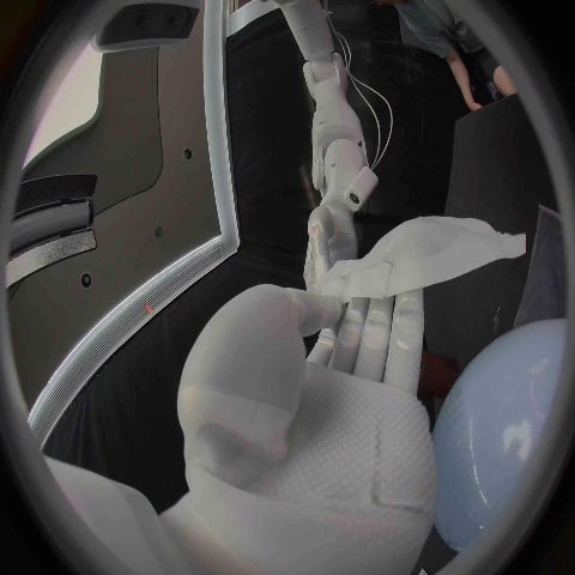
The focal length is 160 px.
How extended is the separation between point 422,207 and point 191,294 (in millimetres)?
1818

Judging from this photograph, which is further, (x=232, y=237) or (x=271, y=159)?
(x=232, y=237)

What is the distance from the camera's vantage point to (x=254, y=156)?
1.195m

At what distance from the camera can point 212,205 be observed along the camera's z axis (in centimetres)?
130.3

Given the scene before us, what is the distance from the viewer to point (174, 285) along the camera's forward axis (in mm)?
1212

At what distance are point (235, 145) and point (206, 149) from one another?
0.274 m

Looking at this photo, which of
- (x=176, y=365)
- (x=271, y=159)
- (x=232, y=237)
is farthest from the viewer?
(x=232, y=237)

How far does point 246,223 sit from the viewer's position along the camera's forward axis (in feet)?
5.128

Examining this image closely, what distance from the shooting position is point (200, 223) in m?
1.262

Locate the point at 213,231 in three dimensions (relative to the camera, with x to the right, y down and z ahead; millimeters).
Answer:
(-708, -423, 1402)

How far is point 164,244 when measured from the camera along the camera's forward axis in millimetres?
1049

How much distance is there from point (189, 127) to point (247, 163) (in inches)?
21.94

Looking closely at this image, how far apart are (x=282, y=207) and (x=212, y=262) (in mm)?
794

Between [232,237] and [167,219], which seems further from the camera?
[232,237]

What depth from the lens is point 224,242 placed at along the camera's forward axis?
1.535 metres

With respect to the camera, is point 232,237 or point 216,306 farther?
point 232,237

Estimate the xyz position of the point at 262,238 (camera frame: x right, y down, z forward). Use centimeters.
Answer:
(-25.5, -38.2, 154.6)

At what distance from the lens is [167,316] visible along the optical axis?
1.098 m

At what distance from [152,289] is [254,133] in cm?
132.1

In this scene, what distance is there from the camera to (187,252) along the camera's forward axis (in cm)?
123.7

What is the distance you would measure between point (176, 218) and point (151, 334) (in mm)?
753

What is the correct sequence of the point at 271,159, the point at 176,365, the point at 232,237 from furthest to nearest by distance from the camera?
the point at 232,237 > the point at 271,159 > the point at 176,365

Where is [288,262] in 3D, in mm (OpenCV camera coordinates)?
(-9, -181, 1463)
